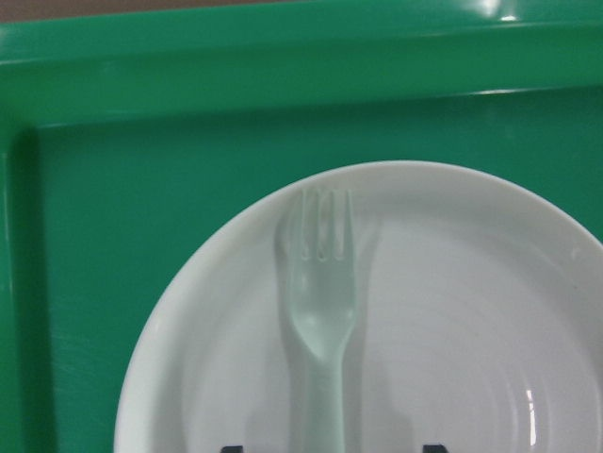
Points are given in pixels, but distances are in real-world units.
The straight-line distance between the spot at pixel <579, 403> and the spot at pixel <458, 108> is 116 mm.
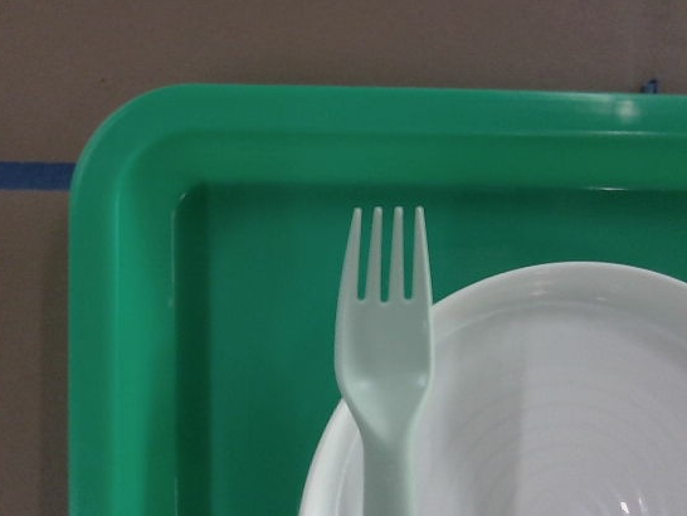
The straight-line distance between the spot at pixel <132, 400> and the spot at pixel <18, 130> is 103 mm.
